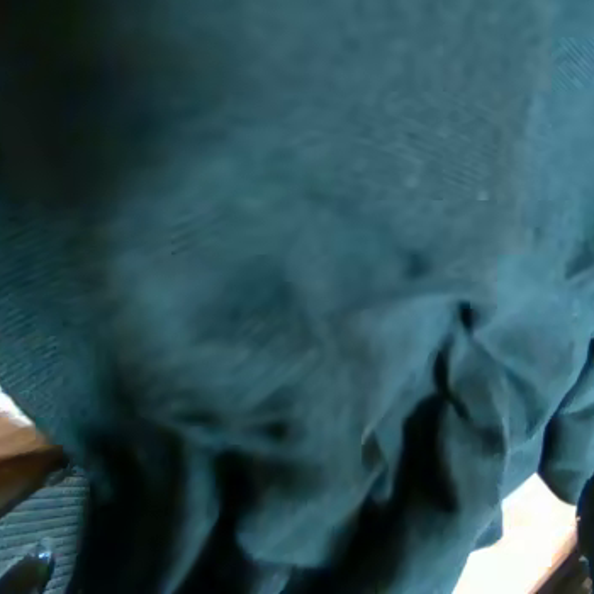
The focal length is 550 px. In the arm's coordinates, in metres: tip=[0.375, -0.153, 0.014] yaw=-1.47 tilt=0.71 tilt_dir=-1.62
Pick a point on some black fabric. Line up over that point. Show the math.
Black fabric: pixel (438, 201)
Spot straight below the gripper: (278, 433)
Offset right in the picture ≈ 0.040 m
Offset up in the picture ≈ 0.037 m
Picture right, in the arm's axes = (cos(yaw), sin(yaw)) = (cos(-1.47), sin(-1.47)) = (0.101, -0.995)
Picture up, in the arm's axes = (-sin(yaw), cos(yaw)) = (0.995, 0.101)
Move = offset right * picture right + offset up * picture up = 0.040 * (0.101, -0.995) + 0.037 * (0.995, 0.101) = (0.041, -0.036) m
Goal = tip + move = (0.375, -0.153) + (0.041, -0.036) = (0.416, -0.189) m
Length of the move = sqrt(0.041^2 + (-0.036)^2) = 0.055 m
Lined up before moving (within 0.02 m)? 0.055 >= 0.02, so no
